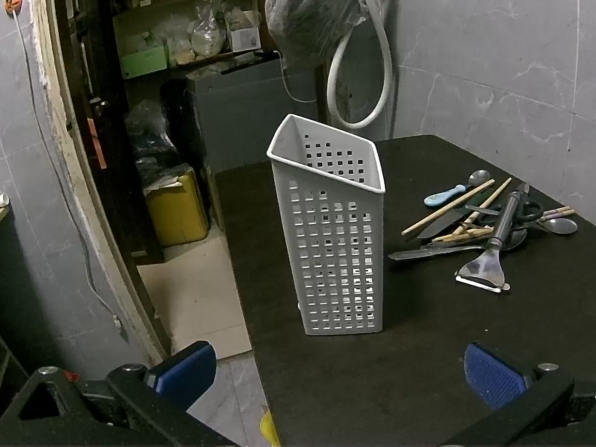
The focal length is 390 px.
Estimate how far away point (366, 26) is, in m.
0.845
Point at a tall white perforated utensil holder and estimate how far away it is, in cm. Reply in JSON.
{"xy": [333, 231], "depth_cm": 29.4}
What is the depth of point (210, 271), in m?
1.703
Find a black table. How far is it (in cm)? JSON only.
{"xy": [438, 350], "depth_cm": 33.8}
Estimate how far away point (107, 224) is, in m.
0.981
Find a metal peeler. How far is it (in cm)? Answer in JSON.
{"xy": [485, 267], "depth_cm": 42.2}
